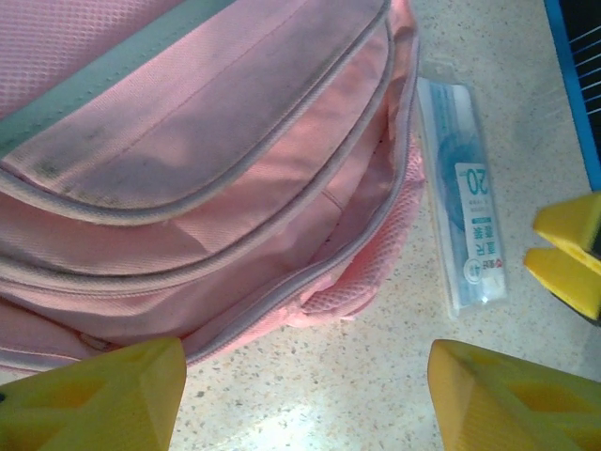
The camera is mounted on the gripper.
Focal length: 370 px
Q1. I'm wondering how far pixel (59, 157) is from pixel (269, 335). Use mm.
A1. 160

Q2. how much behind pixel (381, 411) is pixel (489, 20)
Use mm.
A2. 160

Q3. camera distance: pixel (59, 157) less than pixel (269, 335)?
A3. yes

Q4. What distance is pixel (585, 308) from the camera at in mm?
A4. 271

